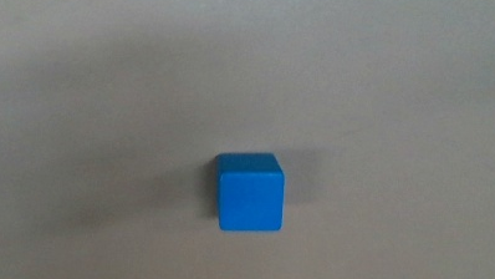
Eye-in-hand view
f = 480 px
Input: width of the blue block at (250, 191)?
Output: About 5.2 cm.
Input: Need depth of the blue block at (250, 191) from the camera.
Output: About 37.2 cm.
